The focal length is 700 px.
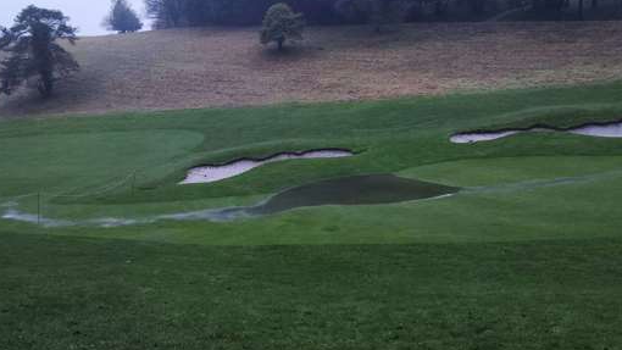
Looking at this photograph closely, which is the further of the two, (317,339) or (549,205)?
(549,205)

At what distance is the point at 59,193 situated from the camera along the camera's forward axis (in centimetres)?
3617

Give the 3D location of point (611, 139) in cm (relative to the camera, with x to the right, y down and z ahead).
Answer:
(1556, -183, 3562)

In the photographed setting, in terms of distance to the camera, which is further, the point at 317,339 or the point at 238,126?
the point at 238,126

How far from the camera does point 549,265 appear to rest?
18479mm

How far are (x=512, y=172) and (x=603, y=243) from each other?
11663 mm

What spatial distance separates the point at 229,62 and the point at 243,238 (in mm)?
53340

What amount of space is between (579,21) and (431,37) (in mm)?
14793

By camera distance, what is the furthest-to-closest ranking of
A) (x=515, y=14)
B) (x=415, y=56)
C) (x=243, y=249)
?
(x=515, y=14) → (x=415, y=56) → (x=243, y=249)

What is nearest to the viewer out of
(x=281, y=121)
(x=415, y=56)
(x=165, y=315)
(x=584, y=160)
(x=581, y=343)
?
(x=581, y=343)

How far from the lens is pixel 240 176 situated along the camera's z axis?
1415 inches

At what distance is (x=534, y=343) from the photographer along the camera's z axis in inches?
542

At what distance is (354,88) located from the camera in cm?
5827

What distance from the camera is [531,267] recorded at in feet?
60.3

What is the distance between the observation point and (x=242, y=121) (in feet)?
168

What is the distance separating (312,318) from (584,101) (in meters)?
35.0

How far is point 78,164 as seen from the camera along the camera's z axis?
43062mm

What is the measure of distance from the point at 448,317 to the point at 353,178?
19.2 metres

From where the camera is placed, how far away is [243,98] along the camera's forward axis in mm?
59388

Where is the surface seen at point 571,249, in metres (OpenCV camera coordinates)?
(7.36, 2.10, 19.50)

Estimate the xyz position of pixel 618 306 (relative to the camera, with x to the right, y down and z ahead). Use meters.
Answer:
(6.89, 2.95, 15.41)

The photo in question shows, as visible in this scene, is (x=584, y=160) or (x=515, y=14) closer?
(x=584, y=160)

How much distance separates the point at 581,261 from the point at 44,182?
3003 cm
